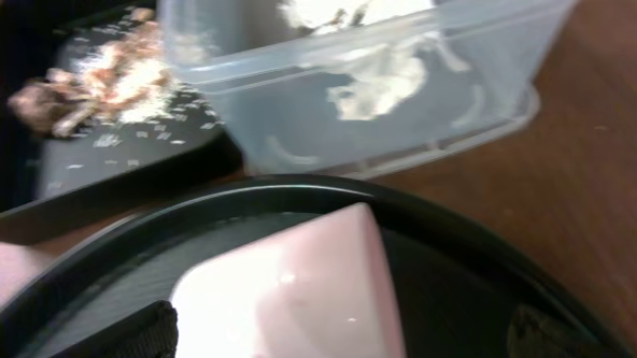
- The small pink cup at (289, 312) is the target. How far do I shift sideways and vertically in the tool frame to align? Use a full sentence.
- It's 1.9 cm left and 2.5 cm down in the gripper's frame.
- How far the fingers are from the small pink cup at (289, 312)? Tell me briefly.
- About 4.3 cm.
